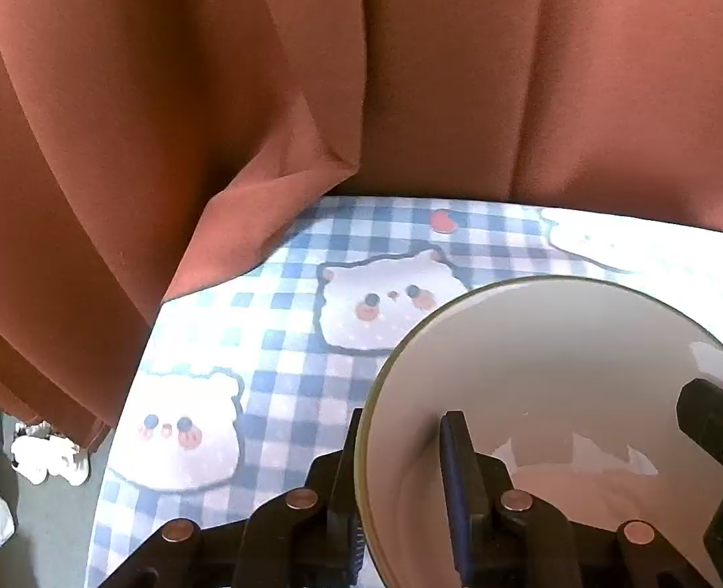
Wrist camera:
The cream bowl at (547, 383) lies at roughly 12.9 centimeters from the camera.
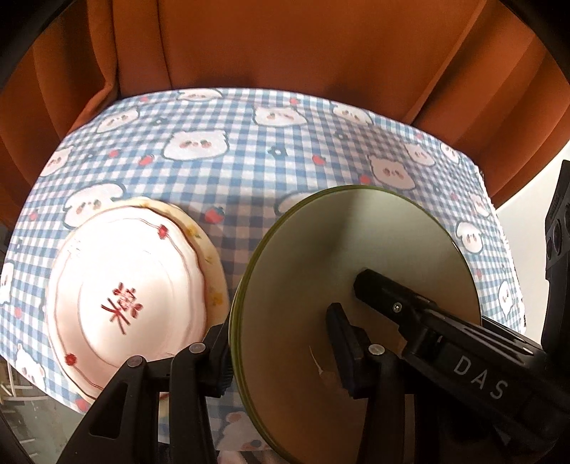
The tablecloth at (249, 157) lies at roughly 29.0 centimeters from the camera.
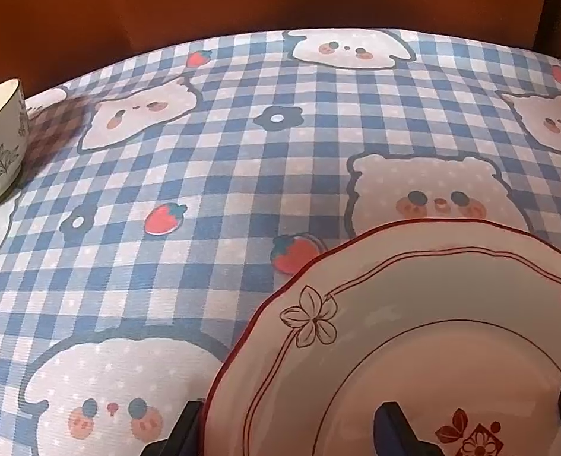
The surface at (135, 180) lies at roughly 21.9 centimeters from the camera.
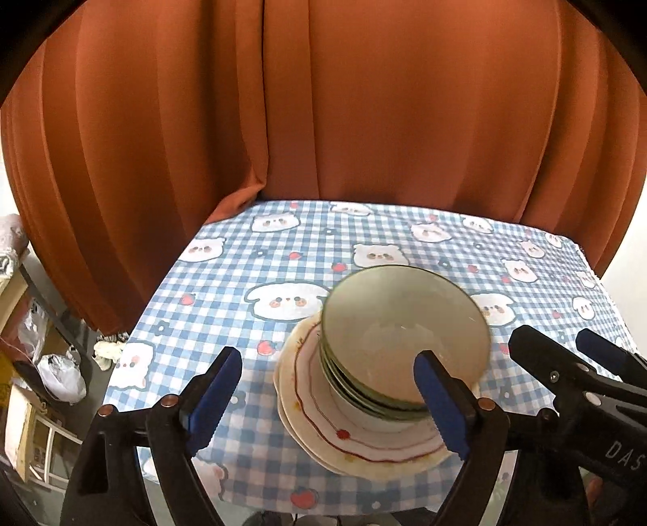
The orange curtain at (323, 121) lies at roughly 43.8 centimeters from the camera.
